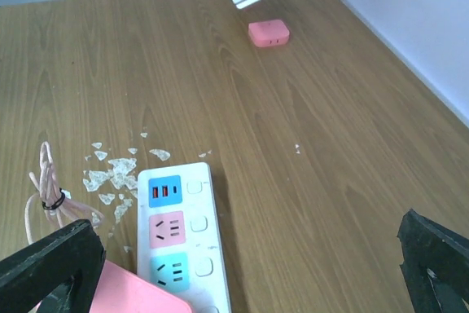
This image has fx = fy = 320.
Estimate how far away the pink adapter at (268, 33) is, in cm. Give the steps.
Physical size ~ 6.9 cm
Edge pixels: (250, 36), (289, 31)
Size in the image = sqrt((289 - 250)**2 + (36 - 31)**2) = 39 px
Depth = focal length * physical size / size in the image = 320 * 6.9 / 39 = 56.6 cm
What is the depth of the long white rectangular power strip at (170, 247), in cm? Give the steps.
Physical size ~ 7.7 cm
Edge pixels: (137, 252), (219, 240)
Size in the image = sqrt((219 - 137)**2 + (252 - 240)**2) = 83 px
Depth = focal length * physical size / size in the image = 320 * 7.7 / 83 = 29.7 cm
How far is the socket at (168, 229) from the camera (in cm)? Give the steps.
Physical size ~ 3.4 cm
Edge pixels: (149, 232), (184, 227)
Size in the image = sqrt((184 - 149)**2 + (232 - 227)**2) = 35 px
Depth = focal length * physical size / size in the image = 320 * 3.4 / 35 = 31.1 cm
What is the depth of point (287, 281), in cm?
31.6
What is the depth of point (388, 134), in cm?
44.5
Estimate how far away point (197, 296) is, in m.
0.274
